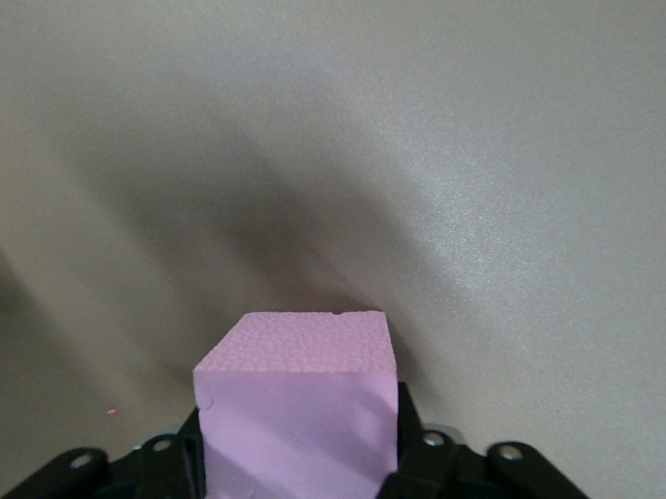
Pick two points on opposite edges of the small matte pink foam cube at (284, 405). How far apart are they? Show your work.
True span ≈ 5.6 cm
Edge pixels: (199, 407), (397, 404)
Span in the image = √((397 − 199)² + (407 − 404)²) = 198 px
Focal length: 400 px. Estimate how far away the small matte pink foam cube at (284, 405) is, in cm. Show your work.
Distance from the camera = focal length × true span / span in the image = 400 × 5.6 / 198 = 11.3 cm
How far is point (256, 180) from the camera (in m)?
0.162
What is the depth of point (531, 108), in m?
0.151
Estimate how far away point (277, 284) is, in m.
0.167
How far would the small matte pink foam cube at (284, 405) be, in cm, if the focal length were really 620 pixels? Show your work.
Distance from the camera = focal length × true span / span in the image = 620 × 5.6 / 198 = 17.5 cm
